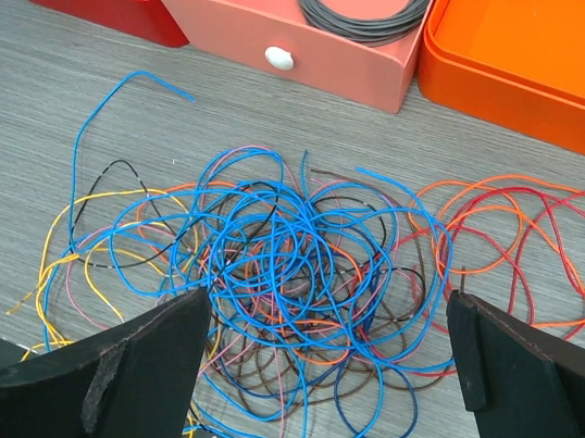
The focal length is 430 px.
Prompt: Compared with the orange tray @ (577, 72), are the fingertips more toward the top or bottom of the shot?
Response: bottom

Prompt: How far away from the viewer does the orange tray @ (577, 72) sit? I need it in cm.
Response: about 31.7 cm

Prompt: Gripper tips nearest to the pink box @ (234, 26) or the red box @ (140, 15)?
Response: the pink box

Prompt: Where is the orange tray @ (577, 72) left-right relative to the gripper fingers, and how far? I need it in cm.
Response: 18.3 cm to the right

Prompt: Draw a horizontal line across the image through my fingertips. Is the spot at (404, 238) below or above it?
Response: above

